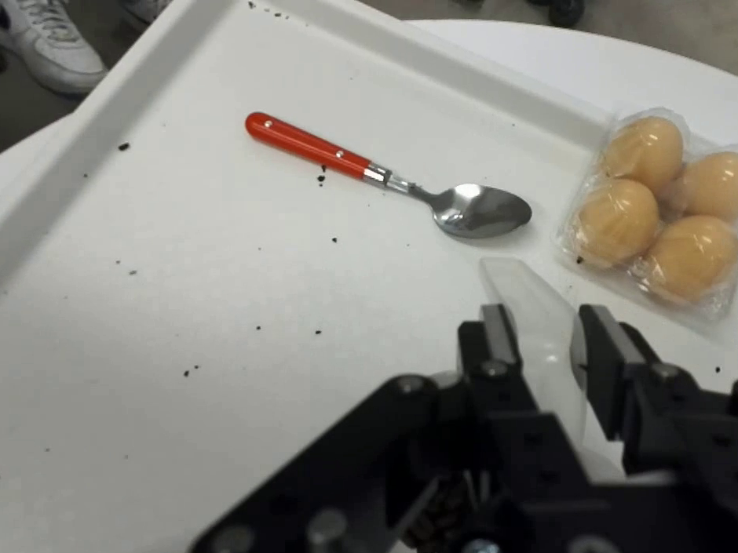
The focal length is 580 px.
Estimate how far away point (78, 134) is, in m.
0.340
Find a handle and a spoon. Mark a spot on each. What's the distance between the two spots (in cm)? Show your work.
Handle: pixel (269, 130), depth ≈ 35.7 cm
Spoon: pixel (479, 210), depth ≈ 35.0 cm
Gap in the image plane ≈ 13.9 cm
Depth gap = 35.7 - 35.0 = 0.7 cm
Total distance = √(gap in the image plane² + depth gap²) = √(13.9² + 0.7²) = 13.9 cm
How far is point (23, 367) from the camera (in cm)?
31.1
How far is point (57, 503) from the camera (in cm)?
29.1
